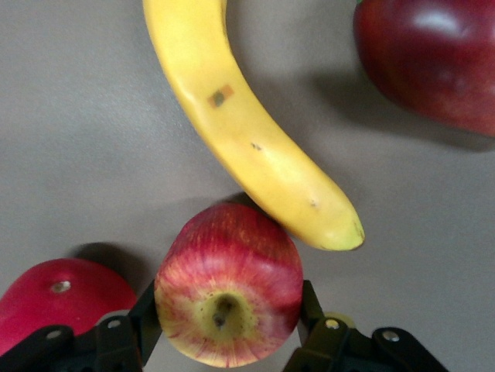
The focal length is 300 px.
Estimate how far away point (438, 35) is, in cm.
10.6
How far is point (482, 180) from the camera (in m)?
0.167
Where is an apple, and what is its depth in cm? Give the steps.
Location: (229, 278)
Edge pixels: (166, 255), (297, 320)
Apparent span = sqrt((297 - 166)**2 + (320 - 255)**2) = 146 px
True span ~ 6.4 cm
Depth = focal length * true span / apparent span = 300 * 6.4 / 146 = 13.2 cm
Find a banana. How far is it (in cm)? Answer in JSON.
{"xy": [274, 170], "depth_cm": 13.7}
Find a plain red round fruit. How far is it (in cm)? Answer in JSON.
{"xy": [71, 292], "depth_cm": 14.9}
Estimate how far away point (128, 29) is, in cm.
15.9
